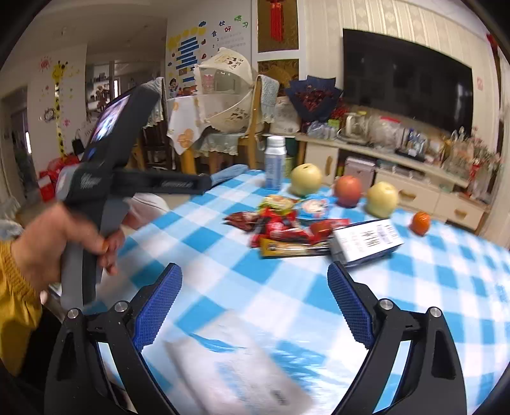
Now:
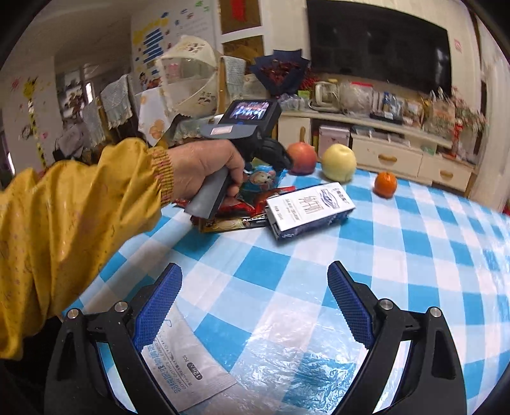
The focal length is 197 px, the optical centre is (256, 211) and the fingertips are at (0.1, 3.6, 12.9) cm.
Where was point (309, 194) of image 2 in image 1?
[368, 229]
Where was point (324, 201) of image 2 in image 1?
[380, 236]
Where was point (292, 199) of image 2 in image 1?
[356, 232]
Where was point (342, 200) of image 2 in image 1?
[393, 236]
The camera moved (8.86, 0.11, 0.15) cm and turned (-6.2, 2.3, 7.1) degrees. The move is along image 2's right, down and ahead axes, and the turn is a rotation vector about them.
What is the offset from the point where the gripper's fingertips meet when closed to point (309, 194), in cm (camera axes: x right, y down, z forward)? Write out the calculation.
Match in image 1: (368, 229)
Lens distortion: too large to triangulate
Depth by eye ≈ 28.0 cm
Right of the camera ≈ 7.8 cm
Down from the camera ≈ -2.5 cm
From the fingertips = (right, down, depth) - fingertips = (7.8, -2.5, 28.0) - (0.1, 3.6, 12.9) = (7.7, -6.1, 15.1) cm
Between the fingers? no
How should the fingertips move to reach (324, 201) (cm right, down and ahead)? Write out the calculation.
Match in image 1: (380, 236)
Lens distortion: too large to triangulate
Depth by eye ≈ 27.4 cm
Right of the camera ≈ 9.9 cm
Down from the camera ≈ -1.5 cm
From the fingertips = (right, down, depth) - fingertips = (9.9, -1.5, 27.4) - (0.1, 3.6, 12.9) = (9.8, -5.1, 14.5) cm
Between the fingers? no
